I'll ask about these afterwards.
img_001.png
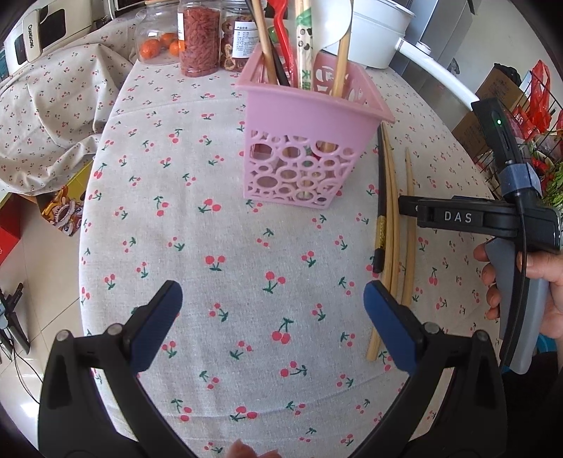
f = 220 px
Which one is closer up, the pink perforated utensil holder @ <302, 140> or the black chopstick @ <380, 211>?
The pink perforated utensil holder is in front.
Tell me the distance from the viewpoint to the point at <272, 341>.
It's 12.5 cm away.
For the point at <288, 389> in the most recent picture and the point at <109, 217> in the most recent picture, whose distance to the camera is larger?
It's the point at <109, 217> in the most recent picture.
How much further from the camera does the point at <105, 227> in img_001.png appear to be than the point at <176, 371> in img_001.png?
Depth difference is 3.4 cm.
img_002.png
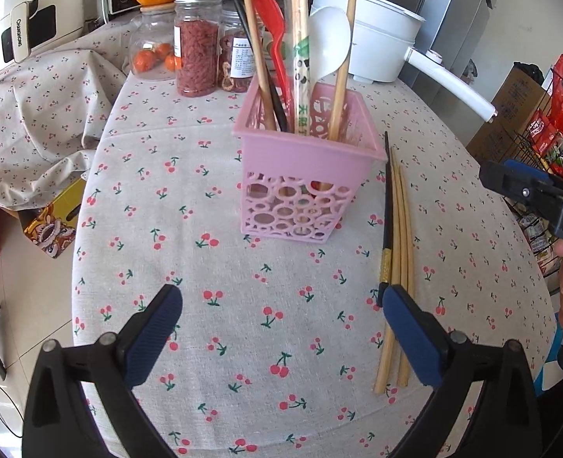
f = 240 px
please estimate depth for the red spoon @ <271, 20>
The depth is 10.6 cm.
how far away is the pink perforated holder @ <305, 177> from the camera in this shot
12.9 cm or so.
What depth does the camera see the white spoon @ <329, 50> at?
Somewhere near 12.3 cm.
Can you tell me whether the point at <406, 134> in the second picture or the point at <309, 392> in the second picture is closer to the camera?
The point at <309, 392> in the second picture, I think.
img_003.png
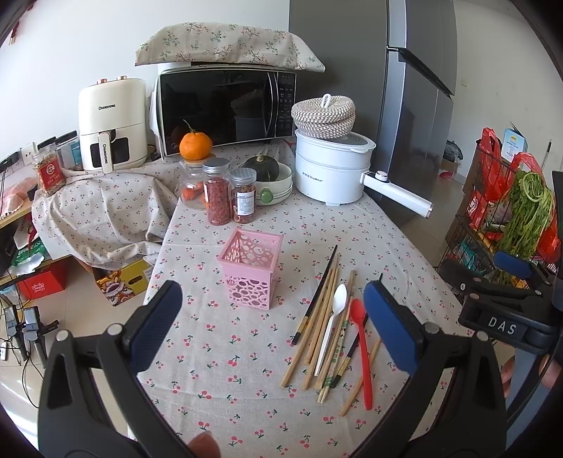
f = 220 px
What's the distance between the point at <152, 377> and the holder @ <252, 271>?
21.4 cm or so.
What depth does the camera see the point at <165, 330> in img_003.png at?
The point at <165, 330> in img_003.png sits about 8.3 cm away.
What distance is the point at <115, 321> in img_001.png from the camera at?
11.2 cm.
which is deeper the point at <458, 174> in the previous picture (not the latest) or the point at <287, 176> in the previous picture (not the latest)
The point at <458, 174> in the previous picture (not the latest) lies farther out.
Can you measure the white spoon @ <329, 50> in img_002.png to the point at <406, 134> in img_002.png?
Estimated: 25.0 cm.
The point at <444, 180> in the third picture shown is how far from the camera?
191.1 cm or so.
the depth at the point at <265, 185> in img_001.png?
The camera is 15.2 cm from the point at <265, 185> in img_001.png.
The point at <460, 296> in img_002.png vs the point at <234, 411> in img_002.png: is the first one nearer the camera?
No.
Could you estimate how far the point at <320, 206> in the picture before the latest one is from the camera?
It's about 15.0 cm away.
